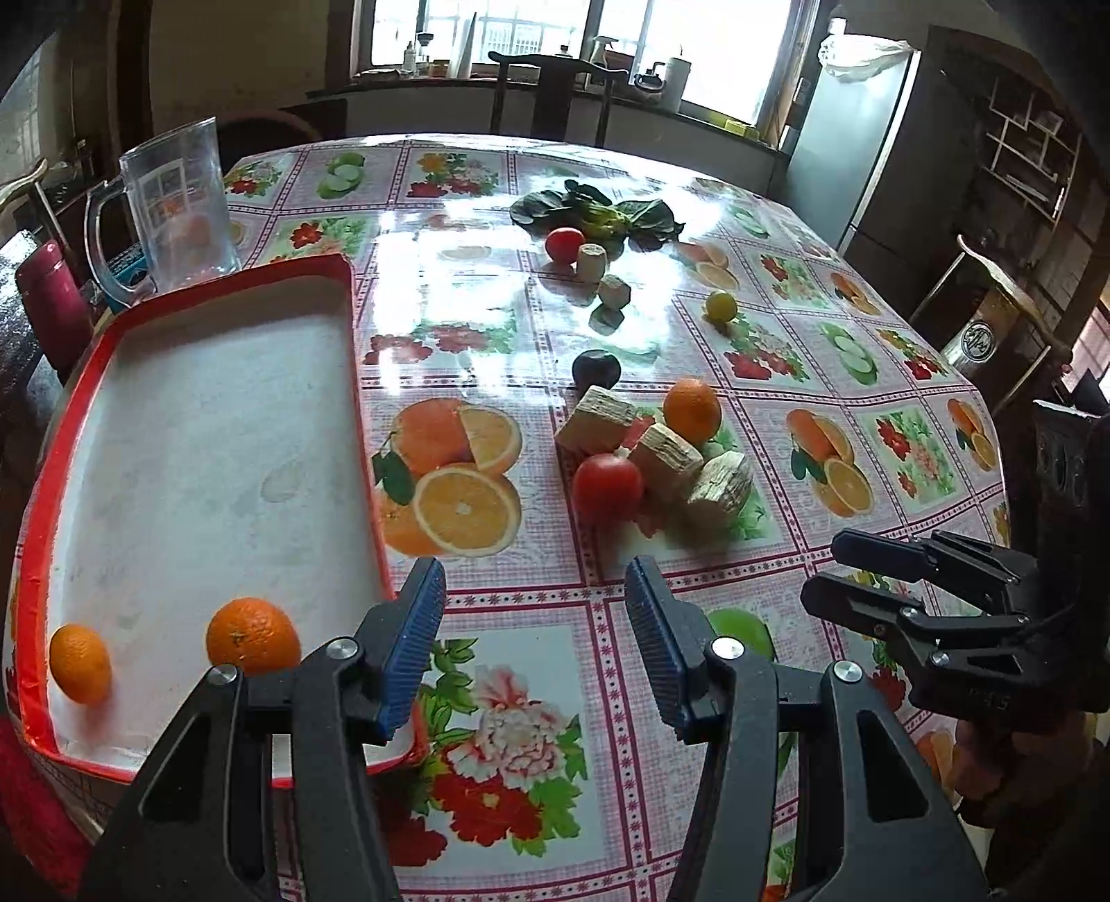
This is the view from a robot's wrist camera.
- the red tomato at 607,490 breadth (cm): 3
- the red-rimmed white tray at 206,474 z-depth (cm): 17
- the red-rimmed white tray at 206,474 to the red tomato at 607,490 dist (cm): 20
